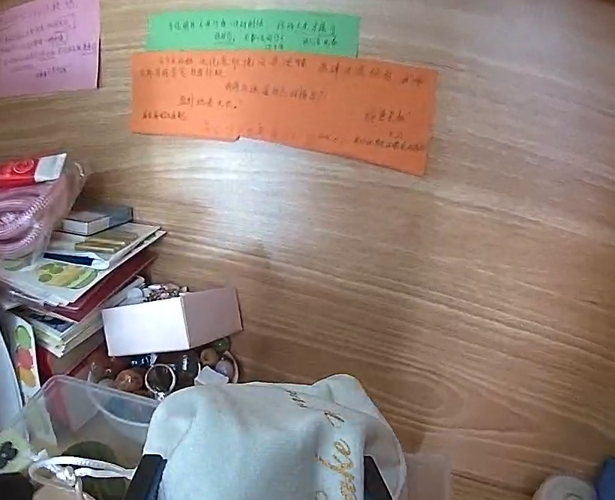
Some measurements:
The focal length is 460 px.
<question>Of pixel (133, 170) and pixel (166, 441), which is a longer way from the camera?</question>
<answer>pixel (133, 170)</answer>
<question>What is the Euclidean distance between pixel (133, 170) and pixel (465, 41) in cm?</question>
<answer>24.5</answer>
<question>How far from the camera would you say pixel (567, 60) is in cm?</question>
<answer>21.4</answer>
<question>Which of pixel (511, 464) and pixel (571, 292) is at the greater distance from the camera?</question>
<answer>pixel (511, 464)</answer>
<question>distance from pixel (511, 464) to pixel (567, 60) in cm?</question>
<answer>27.9</answer>
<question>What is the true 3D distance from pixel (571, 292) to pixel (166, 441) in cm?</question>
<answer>25.3</answer>
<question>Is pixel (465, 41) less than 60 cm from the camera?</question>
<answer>Yep</answer>
